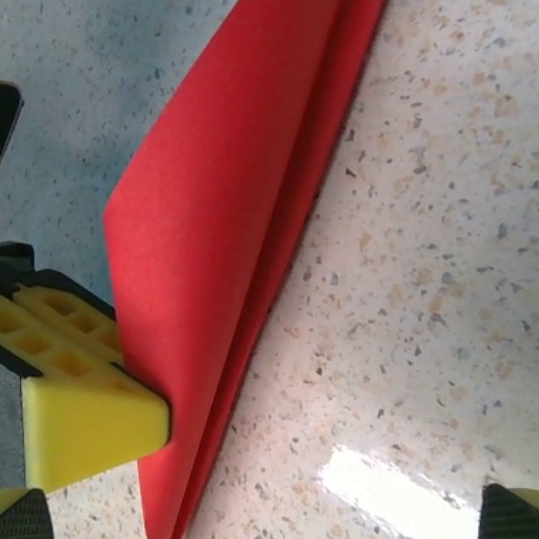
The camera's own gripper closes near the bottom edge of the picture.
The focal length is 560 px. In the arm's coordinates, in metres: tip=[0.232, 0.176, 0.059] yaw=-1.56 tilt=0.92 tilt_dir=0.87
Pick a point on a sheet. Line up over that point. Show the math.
Sheet: pixel (228, 249)
Spot straight below the gripper: (427, 469)
Error right in the image: about -0.035 m
Error up in the image: about 0.054 m
Image right, in the arm's axes = (cos(yaw), sin(yaw)) = (cos(-1.56), sin(-1.56)) = (0.011, -1.000)
Image up, in the arm's axes = (-sin(yaw), cos(yaw)) = (1.000, 0.011)
Move = error right * image right + error up * image up = -0.035 * (0.011, -1.000) + 0.054 * (1.000, 0.011) = (0.054, 0.036) m
Target = tip + move = (0.232, 0.176) + (0.054, 0.036) = (0.286, 0.212) m
Distance to move = sqrt(0.054^2 + 0.036^2) = 0.065 m
Lined up before moving (within 0.02 m)? 0.065 >= 0.02, so no
